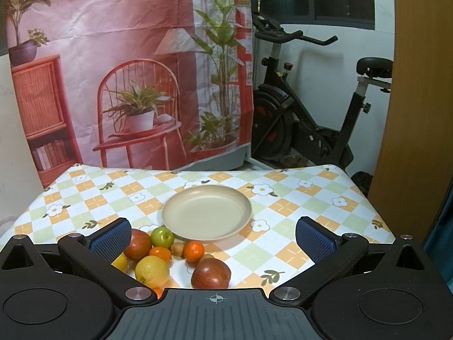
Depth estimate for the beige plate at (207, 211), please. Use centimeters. 56.7 cm
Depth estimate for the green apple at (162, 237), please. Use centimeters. 45.1 cm
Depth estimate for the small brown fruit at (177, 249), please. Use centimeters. 44.3 cm
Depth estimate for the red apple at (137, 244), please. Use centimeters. 42.0 cm
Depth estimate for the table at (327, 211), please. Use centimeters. 53.7 cm
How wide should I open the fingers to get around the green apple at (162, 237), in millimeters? 46 mm
